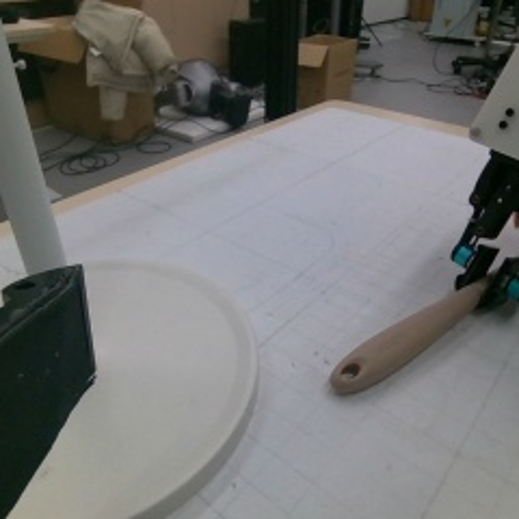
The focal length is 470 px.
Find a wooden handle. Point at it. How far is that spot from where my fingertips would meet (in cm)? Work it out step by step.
Where the fingertips would meet: pixel (308, 290), depth ≈ 11.4 cm
Wooden handle: pixel (394, 347), depth ≈ 27.3 cm
Ahead = object depth - fingertip depth = 27.3 - 11.4 = 15.9 cm
Right of the fingertips ≈ 6.4 cm
Down from the fingertips ≈ 4.3 cm
Total distance = sqrt(ahead^2 + right^2 + down^2) = sqrt(15.9^2 + 6.4^2 + 4.3^2) = 17.7 cm
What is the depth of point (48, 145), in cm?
230.8
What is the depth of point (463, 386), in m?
0.272
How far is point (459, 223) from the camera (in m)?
0.430
